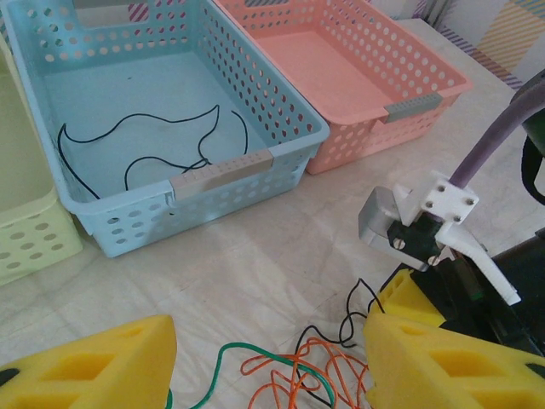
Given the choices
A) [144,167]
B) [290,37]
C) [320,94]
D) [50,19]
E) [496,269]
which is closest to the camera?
[496,269]

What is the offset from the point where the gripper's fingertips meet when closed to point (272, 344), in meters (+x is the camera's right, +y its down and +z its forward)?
(0.003, 0.071, 0.161)

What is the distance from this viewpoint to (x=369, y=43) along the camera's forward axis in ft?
1.545

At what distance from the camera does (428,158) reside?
0.409 meters

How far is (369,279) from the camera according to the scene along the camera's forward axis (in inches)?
11.76

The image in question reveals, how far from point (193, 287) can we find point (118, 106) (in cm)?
23.6

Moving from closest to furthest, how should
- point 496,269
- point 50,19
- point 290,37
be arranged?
point 496,269 → point 50,19 → point 290,37

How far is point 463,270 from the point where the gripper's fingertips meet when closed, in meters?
0.145

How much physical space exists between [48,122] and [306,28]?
1.385ft

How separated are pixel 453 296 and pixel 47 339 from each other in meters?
0.266

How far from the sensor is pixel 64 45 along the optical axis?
37.8cm

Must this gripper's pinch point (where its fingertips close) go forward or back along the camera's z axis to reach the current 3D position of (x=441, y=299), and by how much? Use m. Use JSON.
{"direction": "forward", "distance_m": 0.116}

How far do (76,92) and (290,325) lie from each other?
349 millimetres

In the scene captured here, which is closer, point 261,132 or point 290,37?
point 261,132

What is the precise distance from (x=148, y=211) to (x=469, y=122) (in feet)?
1.488

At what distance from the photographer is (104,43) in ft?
1.308

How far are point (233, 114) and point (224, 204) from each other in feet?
0.491

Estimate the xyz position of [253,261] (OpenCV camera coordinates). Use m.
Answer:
(-0.012, 0.049, 0.293)

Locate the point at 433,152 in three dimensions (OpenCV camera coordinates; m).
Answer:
(0.208, -0.067, 0.418)

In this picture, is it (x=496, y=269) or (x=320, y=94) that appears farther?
(x=320, y=94)

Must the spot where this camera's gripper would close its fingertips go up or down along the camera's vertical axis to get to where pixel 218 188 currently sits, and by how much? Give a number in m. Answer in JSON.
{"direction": "up", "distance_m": 0.049}

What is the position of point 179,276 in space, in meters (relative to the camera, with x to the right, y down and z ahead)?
(-0.073, 0.058, 0.275)

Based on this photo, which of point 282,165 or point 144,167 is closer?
point 282,165

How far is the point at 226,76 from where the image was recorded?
15.93 inches

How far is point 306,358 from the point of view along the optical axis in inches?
9.91

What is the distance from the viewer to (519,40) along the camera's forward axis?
0.586 metres

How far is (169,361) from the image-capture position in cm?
8.9
